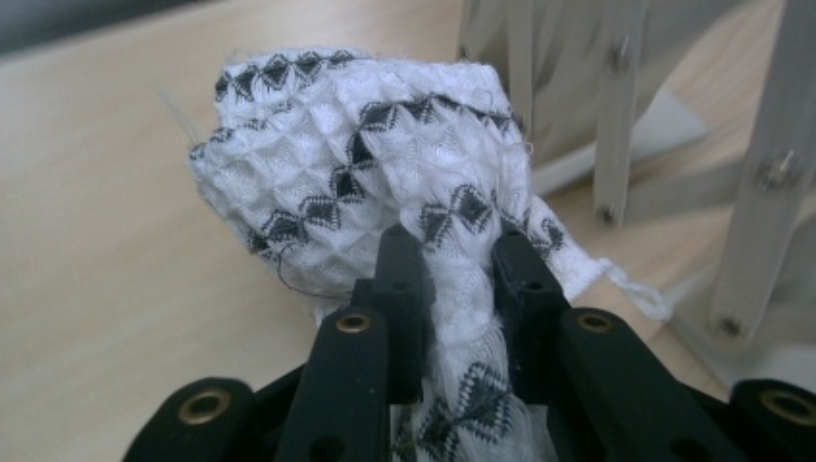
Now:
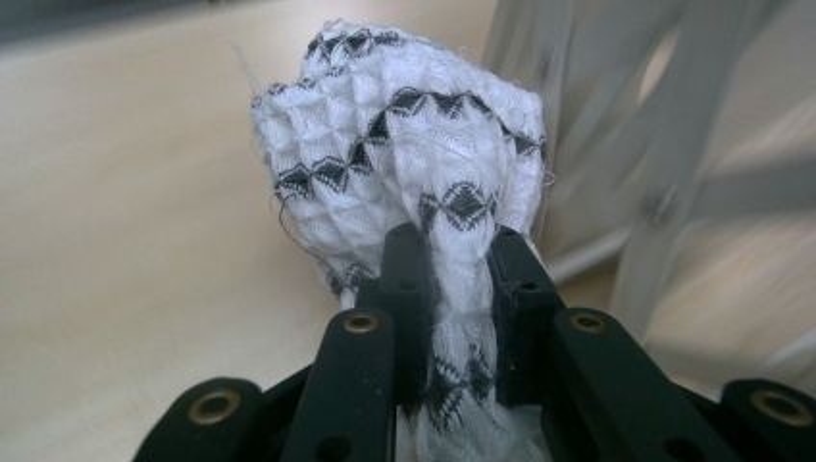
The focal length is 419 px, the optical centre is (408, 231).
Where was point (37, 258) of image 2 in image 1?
[96, 198]
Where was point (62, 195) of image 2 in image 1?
[109, 147]
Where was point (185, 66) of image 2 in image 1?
[202, 38]
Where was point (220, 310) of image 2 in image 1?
hidden
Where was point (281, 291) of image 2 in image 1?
hidden
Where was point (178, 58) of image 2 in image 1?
[194, 32]
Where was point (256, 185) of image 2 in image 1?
hidden
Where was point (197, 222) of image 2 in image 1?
hidden
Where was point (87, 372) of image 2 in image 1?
[151, 280]
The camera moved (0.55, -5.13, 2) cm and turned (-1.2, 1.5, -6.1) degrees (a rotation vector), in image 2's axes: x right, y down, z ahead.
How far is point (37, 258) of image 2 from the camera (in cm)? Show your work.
Same point in image 1: (96, 198)
Lens distortion: small
With the camera's turn undone = (96, 198) rotated by (1.2, -1.5, 6.1) degrees = (84, 154)
Parallax in y = 154 − 258 = -104 px
Pixels from centre = 154 − 231 = -77 px
Depth = (focal length × move down − pixels from centre × move ahead) / parallax = (419 × (-5.13) − (-77) × 2) / (-104) = (-2149.47 − (-154)) / (-104) = -1995.47 / (-104) = 19.2 cm
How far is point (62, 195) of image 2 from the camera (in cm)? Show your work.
Same point in image 1: (109, 147)
Lens distortion: small
With the camera's turn undone = (109, 147) rotated by (1.2, -1.5, 6.1) degrees = (102, 103)
Parallax in y = 103 − 195 = -92 px
Pixels from centre = 103 − 231 = -128 px
Depth = (focal length × move down − pixels from centre × move ahead) / parallax = (419 × (-5.13) − (-128) × 2) / (-92) = (-2149.47 − (-256)) / (-92) = -1893.47 / (-92) = 20.6 cm
